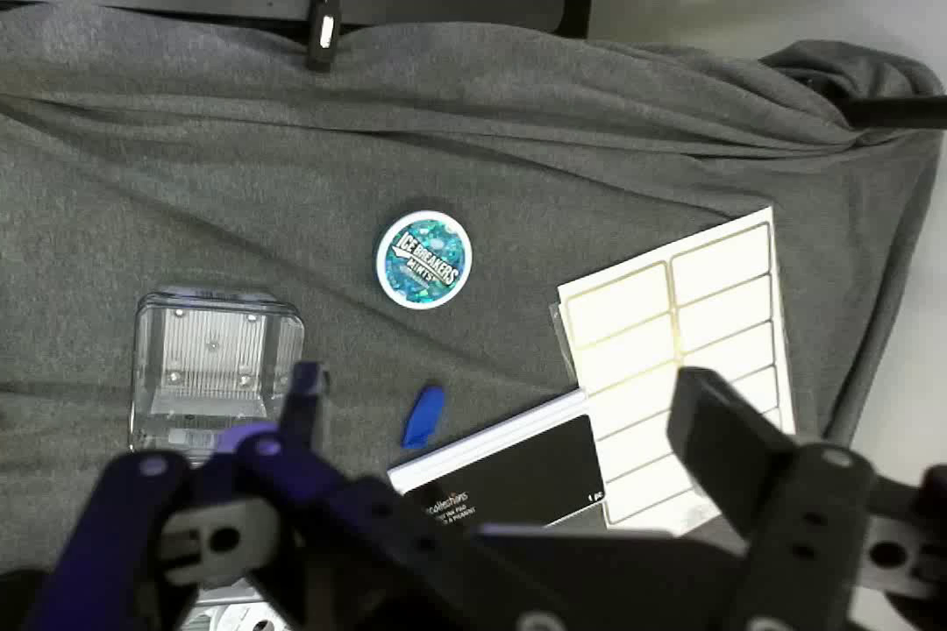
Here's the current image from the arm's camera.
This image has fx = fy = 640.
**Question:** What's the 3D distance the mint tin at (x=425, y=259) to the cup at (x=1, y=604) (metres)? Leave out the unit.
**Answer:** 0.397

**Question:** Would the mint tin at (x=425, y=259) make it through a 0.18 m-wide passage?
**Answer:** yes

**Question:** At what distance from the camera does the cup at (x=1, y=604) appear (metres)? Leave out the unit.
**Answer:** 0.461

